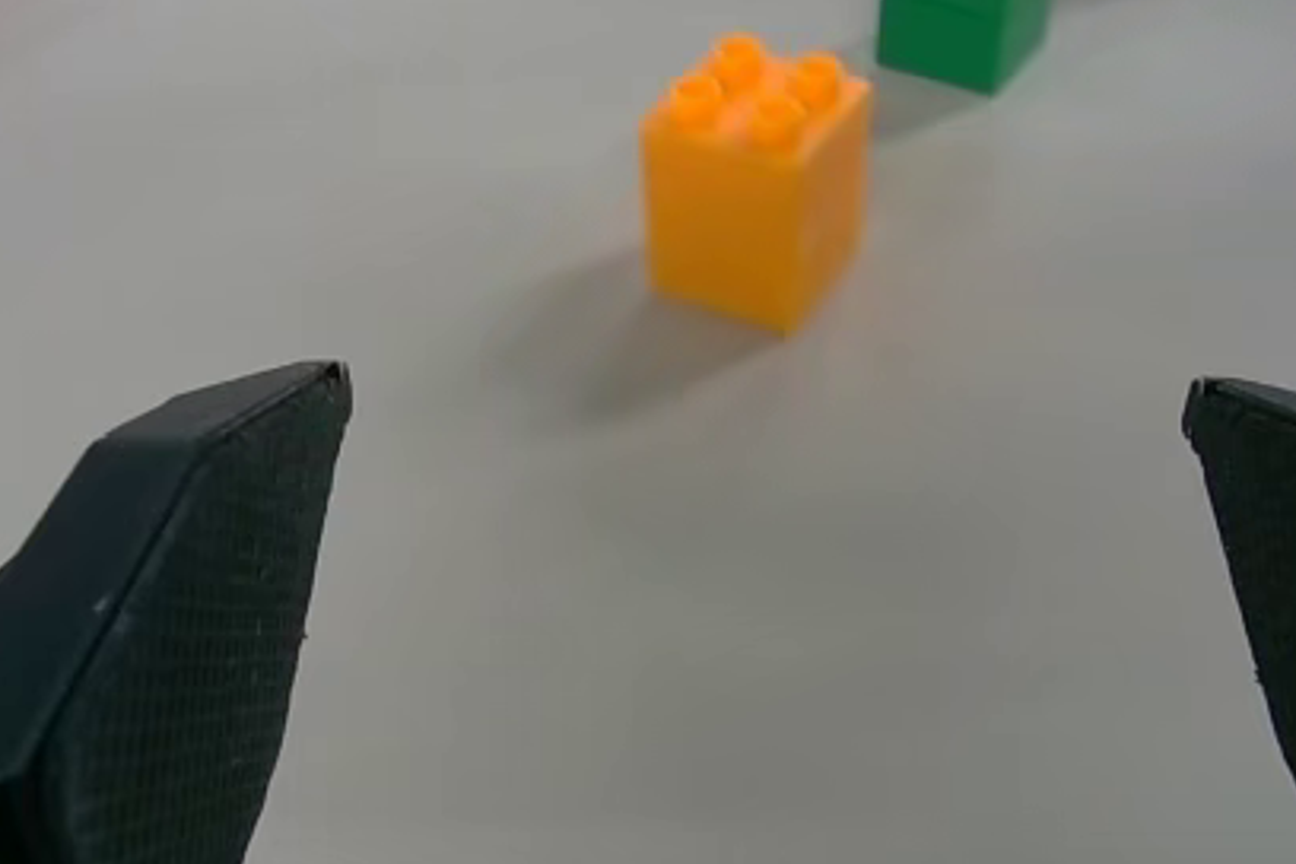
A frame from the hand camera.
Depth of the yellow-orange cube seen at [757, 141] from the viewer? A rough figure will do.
21 cm
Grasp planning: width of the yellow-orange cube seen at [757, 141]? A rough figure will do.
4 cm
